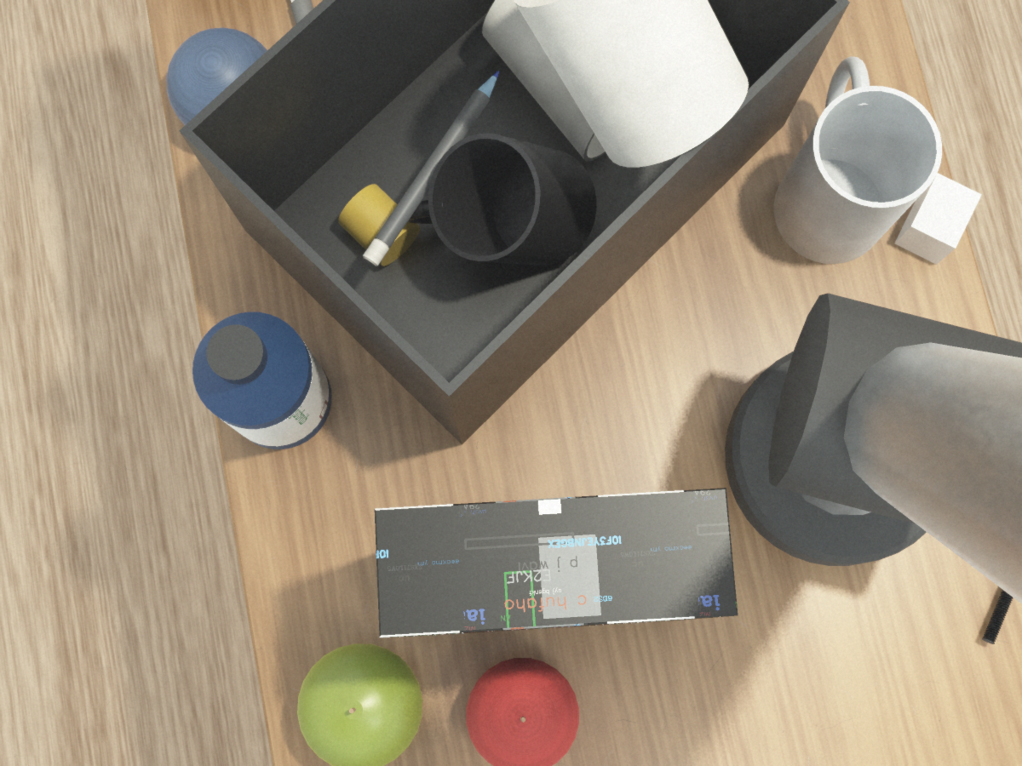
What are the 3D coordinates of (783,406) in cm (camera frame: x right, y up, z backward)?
(14.7, -1.3, -69.7)

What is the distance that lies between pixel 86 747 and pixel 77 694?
0.056m

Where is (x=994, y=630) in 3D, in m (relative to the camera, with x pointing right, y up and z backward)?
(0.291, -0.149, -0.779)

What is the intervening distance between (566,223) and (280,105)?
0.585 feet

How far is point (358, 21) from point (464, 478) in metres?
0.282

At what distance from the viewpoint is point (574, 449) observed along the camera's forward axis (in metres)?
0.814

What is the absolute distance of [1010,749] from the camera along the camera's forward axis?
2.555 ft

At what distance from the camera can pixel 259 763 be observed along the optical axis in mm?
1377

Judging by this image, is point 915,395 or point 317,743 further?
point 317,743

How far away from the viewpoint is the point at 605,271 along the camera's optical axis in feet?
2.410

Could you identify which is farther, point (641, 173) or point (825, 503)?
point (641, 173)

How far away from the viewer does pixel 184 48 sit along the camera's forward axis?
0.798 meters

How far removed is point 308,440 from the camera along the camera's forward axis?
2.674 ft

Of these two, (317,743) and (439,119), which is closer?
(317,743)

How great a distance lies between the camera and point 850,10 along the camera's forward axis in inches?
34.26

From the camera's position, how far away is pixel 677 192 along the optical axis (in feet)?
2.368

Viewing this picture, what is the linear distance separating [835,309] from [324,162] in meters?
0.368

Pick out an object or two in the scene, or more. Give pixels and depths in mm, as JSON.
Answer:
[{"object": "pen", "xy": [427, 174], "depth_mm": 769}, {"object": "bottle", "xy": [262, 380], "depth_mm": 702}]
